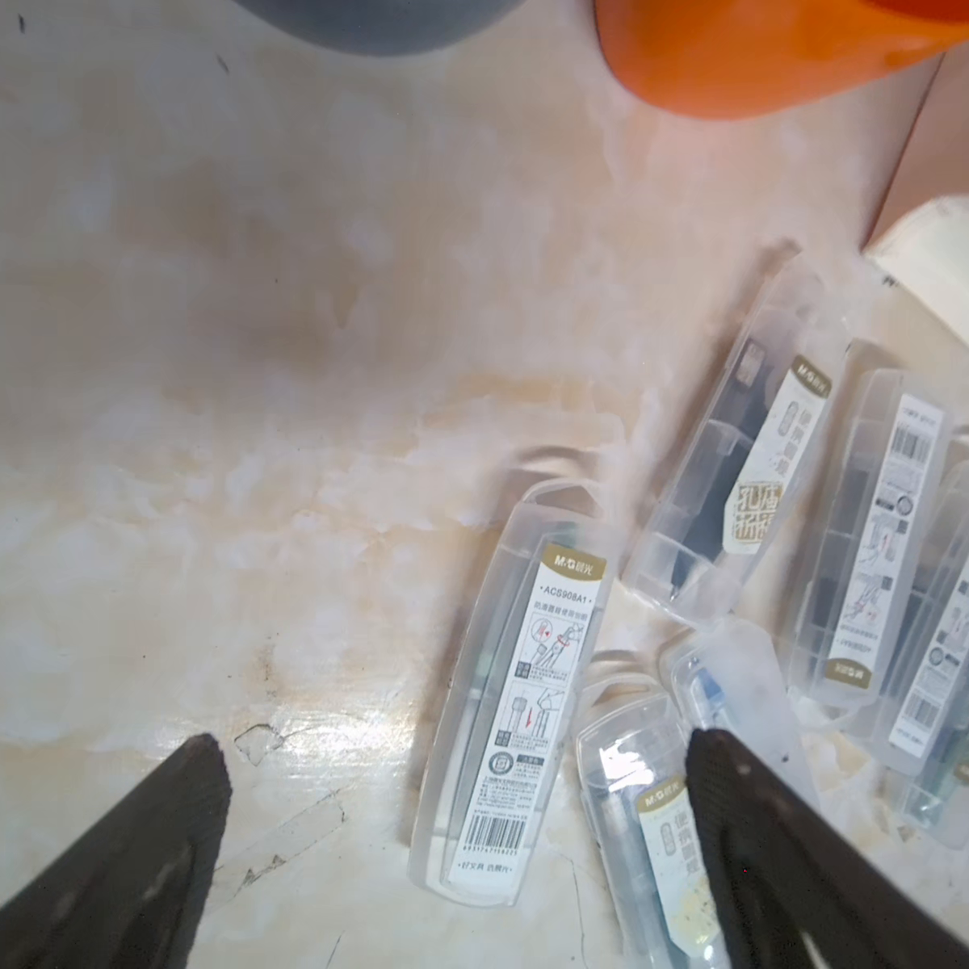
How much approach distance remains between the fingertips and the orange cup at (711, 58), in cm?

It's 12.9 centimetres.

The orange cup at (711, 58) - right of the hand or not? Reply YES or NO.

YES

